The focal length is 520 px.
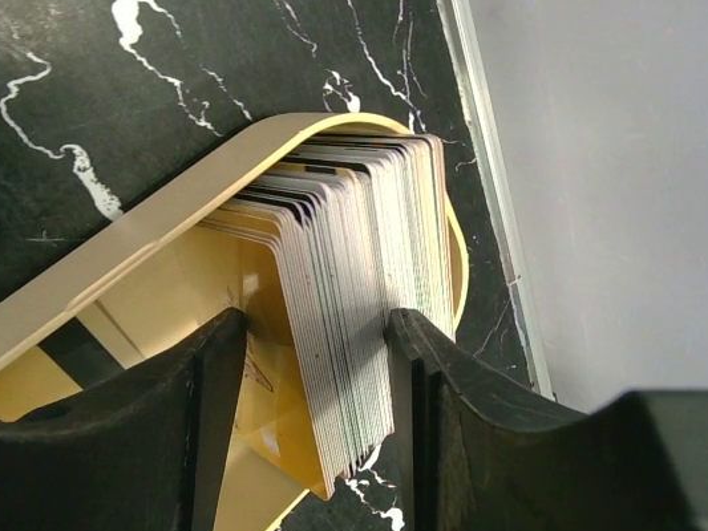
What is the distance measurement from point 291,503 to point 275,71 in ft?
0.470

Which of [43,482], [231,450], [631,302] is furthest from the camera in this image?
[631,302]

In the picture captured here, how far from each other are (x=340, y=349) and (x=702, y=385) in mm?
249

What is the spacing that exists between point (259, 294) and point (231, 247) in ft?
0.047

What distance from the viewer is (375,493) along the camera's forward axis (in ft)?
0.861

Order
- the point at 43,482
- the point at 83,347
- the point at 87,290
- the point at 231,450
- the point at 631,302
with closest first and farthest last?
the point at 43,482, the point at 87,290, the point at 83,347, the point at 231,450, the point at 631,302

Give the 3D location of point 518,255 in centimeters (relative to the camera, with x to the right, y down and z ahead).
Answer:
(9.0, -0.6, 28.6)

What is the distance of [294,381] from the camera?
0.140 meters

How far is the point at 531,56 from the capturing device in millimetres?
241

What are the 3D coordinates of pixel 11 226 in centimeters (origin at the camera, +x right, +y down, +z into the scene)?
(-9.5, -1.1, 14.1)

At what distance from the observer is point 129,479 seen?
6.4 centimetres

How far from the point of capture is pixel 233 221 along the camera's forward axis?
133 millimetres

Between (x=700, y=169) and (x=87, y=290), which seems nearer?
(x=87, y=290)

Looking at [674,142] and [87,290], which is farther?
[674,142]

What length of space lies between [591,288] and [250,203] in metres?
0.237

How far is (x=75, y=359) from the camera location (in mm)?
156

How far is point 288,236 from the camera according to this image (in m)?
0.123

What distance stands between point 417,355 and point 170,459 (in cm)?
5.0

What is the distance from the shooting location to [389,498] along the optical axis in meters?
0.271

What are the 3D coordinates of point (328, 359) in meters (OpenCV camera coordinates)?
(-0.007, 0.025, 0.140)

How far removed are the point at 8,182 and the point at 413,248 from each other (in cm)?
11.2

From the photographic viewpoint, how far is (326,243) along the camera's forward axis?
130mm

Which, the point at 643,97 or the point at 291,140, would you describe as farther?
the point at 643,97
